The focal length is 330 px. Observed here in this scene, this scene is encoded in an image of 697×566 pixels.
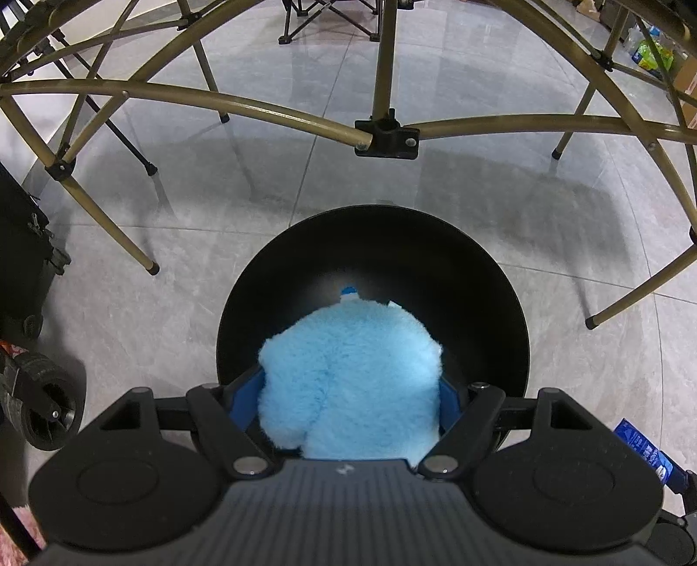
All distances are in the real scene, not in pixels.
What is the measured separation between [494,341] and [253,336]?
0.623 feet

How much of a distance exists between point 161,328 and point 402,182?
525 mm

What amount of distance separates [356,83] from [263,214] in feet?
1.558

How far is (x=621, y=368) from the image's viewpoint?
44.5cm

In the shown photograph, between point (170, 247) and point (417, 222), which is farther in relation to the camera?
point (170, 247)

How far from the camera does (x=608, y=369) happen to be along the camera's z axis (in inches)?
17.60

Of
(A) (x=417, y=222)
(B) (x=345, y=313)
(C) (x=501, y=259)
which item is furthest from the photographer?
(C) (x=501, y=259)

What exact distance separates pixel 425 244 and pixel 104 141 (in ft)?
3.486

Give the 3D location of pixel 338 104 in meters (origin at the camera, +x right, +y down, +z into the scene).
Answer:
(-0.023, -0.458, 0.703)

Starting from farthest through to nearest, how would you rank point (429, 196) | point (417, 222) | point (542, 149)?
point (542, 149) → point (429, 196) → point (417, 222)

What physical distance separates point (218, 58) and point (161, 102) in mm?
277

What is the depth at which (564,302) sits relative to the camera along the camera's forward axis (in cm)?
50.0

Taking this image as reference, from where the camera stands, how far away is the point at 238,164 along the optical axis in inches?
25.21

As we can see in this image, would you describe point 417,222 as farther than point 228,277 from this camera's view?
No

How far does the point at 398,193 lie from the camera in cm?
59.2

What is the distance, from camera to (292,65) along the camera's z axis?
0.795m

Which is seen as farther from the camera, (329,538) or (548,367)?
(548,367)

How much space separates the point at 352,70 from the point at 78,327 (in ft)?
3.119

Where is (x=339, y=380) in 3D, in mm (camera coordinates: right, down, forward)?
(-3, 34, 122)

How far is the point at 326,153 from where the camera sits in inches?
25.08

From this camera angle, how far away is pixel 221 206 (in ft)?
1.963

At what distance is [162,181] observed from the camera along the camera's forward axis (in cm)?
64.0

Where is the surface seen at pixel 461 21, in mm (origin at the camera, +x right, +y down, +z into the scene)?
(478, -1134, 953)
